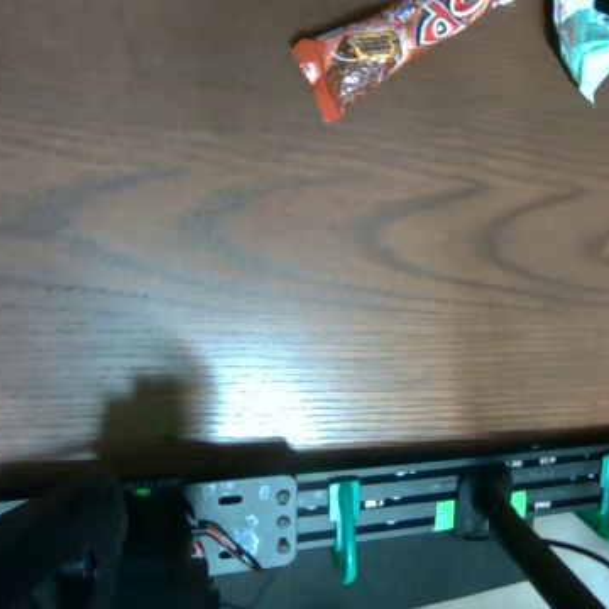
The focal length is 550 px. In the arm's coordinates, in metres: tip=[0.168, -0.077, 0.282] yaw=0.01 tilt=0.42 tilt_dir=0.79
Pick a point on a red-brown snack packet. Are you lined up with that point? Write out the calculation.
Red-brown snack packet: at (352, 58)
Where the gripper would land: (249, 287)
Error right in the image ≈ 0.066 m
Error up in the image ≈ 0.147 m
Image right, in the arm's axes = (cos(yaw), sin(yaw)) = (cos(0.01), sin(0.01)) = (1.000, 0.010)
Image up, in the arm's axes = (-sin(yaw), cos(yaw)) = (-0.010, 1.000)
Move = error right × image right + error up × image up = 0.066 × (1.000, 0.010) + 0.147 × (-0.010, 1.000) = (0.065, 0.148) m
New position = tip + move = (0.168, -0.077) + (0.065, 0.148) = (0.233, 0.071) m
Distance to move = √(0.065² + 0.148²) = 0.162 m
Lined up (within 0.02 m)? 0.162 ≥ 0.02, so no
